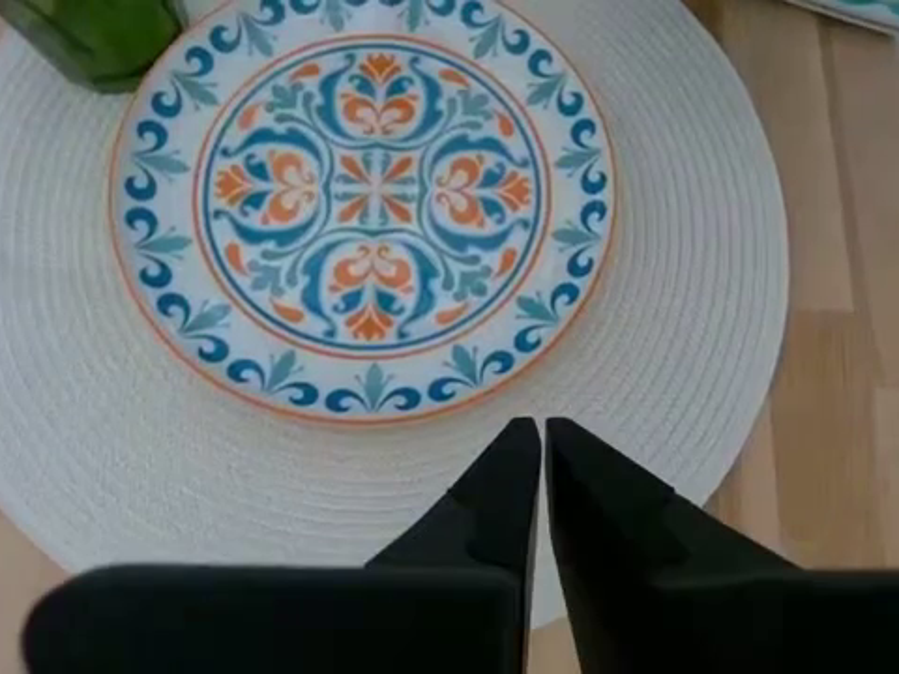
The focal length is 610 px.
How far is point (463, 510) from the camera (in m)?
0.070
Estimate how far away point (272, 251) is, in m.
0.252
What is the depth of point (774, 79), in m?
0.299
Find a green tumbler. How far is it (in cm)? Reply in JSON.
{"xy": [87, 34], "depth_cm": 24.0}
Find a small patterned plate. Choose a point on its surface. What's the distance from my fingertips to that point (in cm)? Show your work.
Where the fingertips would meet: pixel (544, 449), depth ≈ 11.0 cm
Small patterned plate: pixel (368, 199), depth ≈ 26.1 cm
Ahead = object depth - fingertip depth = 26.1 - 11.0 = 15.1 cm
Right of the fingertips ≈ -6.2 cm
Down from the fingertips ≈ -8.1 cm
Total distance = √(ahead² + right² + down²) = √(15.1² + (-6.2)² + (-8.1)²) = 18.2 cm
